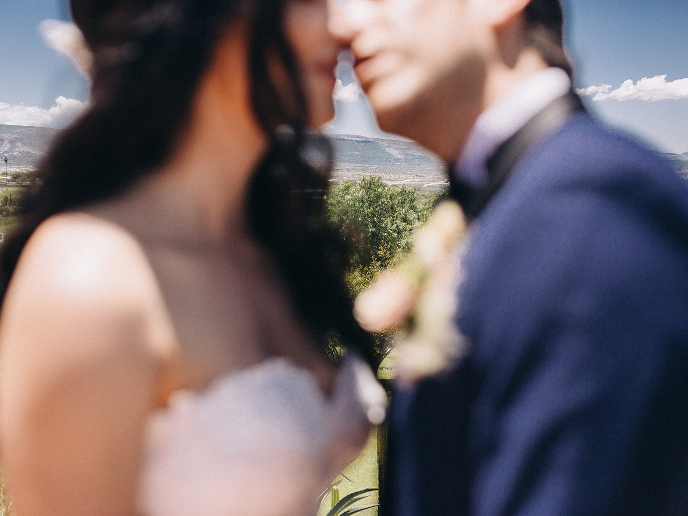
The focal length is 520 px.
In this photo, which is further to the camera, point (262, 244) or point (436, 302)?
point (262, 244)

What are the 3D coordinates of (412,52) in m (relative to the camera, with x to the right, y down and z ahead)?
(0.19, -0.57, 1.45)

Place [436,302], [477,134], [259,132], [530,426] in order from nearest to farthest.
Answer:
[530,426] → [436,302] → [477,134] → [259,132]

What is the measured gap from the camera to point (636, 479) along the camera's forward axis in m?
0.93

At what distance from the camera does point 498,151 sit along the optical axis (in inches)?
50.3

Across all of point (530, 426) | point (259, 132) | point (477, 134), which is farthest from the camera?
point (259, 132)

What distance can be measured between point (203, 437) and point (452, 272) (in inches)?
32.1

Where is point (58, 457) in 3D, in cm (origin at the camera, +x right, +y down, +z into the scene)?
(-67, 47, 123)

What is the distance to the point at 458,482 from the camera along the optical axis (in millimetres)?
1153

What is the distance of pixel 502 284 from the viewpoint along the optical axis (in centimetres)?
104

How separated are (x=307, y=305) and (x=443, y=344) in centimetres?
102

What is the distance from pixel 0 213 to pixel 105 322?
6.94 ft

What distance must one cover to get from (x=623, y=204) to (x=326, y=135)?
1.30 m

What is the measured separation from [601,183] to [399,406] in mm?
663

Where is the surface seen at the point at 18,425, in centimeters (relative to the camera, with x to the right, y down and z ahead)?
(-77, 40, 124)

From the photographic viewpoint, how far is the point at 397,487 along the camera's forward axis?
1.31 m

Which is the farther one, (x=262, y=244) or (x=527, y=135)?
(x=262, y=244)

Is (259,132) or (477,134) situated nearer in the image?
(477,134)

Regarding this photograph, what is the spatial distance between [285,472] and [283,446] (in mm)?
73

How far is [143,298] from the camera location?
4.38 feet

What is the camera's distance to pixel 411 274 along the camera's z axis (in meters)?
1.55

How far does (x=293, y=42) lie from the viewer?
1.57 metres

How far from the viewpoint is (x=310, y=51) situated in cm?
163
